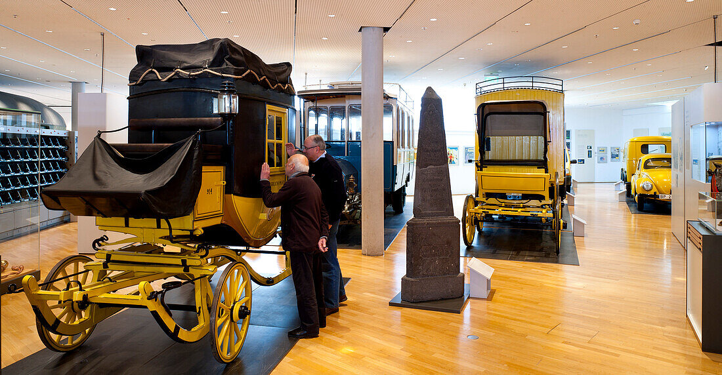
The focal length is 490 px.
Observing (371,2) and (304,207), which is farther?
(371,2)

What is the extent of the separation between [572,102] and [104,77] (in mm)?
17866

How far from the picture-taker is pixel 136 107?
438 cm

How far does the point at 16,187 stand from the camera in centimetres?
967

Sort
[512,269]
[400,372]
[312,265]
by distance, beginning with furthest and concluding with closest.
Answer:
1. [512,269]
2. [312,265]
3. [400,372]

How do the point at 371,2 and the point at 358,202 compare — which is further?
the point at 358,202

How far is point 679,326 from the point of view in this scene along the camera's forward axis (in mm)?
4641

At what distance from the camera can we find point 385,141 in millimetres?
10078

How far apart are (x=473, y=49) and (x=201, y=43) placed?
718 centimetres

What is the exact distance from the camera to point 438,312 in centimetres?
511

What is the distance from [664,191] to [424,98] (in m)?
9.86

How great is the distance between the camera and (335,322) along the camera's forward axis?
4.80 m

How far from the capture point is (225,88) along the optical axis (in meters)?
3.98

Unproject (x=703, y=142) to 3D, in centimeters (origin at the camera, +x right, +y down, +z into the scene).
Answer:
(403, -53, 572)

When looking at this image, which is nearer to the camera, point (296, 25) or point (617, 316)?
point (617, 316)

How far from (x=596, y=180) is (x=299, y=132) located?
66.9ft

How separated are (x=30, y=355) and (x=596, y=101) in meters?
21.8

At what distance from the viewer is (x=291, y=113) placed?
17.9 ft

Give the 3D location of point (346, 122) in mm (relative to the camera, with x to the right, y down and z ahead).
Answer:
(-303, -1341, 10000)

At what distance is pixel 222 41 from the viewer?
425cm

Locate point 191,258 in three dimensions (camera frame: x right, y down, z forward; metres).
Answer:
(-1.28, 0.54, 3.68)

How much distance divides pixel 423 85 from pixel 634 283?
1007 cm

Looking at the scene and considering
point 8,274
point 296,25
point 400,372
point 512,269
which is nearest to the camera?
point 400,372
